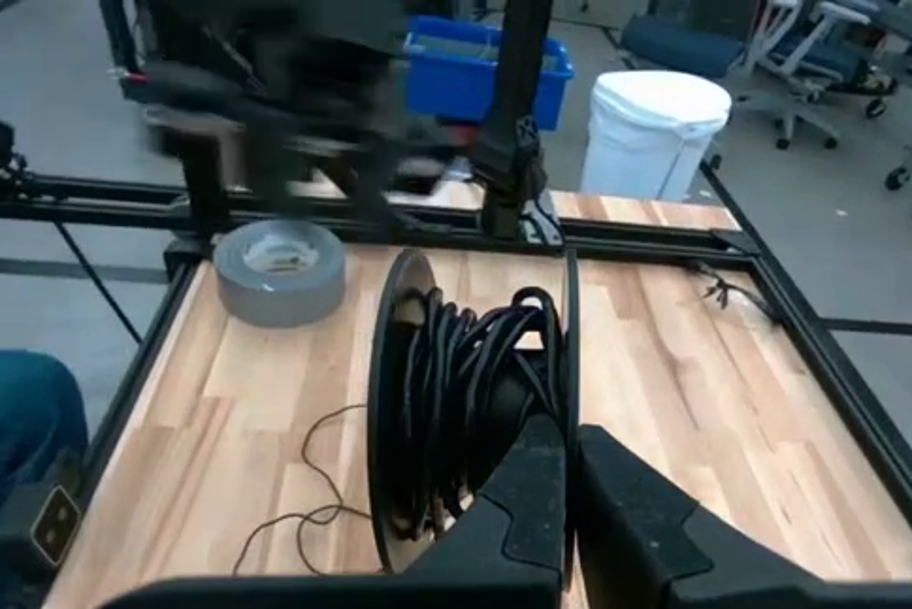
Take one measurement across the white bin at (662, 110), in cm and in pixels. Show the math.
Actual span ≈ 38.3 cm
Edge pixels: (590, 127), (709, 142)
Apparent span = √((709 - 590)² + (142 - 127)²) = 120 px
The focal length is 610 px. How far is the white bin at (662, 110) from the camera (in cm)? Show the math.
Depth = focal length × actual span / apparent span = 610 × 38.3 / 120 = 194.7 cm
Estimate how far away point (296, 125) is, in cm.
35.2
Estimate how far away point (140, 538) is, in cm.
45.4
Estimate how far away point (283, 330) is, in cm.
64.2
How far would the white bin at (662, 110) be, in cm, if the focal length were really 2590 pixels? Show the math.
Depth = focal length × actual span / apparent span = 2590 × 38.3 / 120 = 826.6 cm
